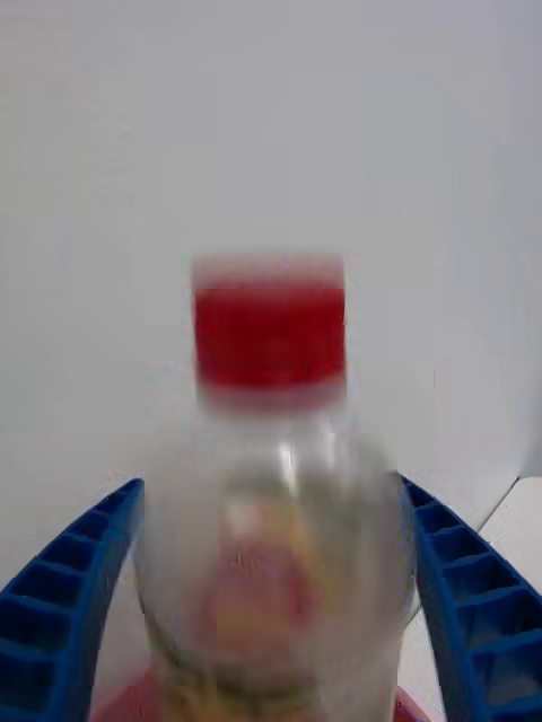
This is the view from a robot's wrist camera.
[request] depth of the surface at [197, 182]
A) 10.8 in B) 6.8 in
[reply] B
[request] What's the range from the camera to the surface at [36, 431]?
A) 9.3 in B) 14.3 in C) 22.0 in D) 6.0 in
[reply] D
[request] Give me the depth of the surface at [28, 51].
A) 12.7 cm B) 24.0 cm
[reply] A
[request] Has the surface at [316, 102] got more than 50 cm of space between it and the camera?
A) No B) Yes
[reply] A
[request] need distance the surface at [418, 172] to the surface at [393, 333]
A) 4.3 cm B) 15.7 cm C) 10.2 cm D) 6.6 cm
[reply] C
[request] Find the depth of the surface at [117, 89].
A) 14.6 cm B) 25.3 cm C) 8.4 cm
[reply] A
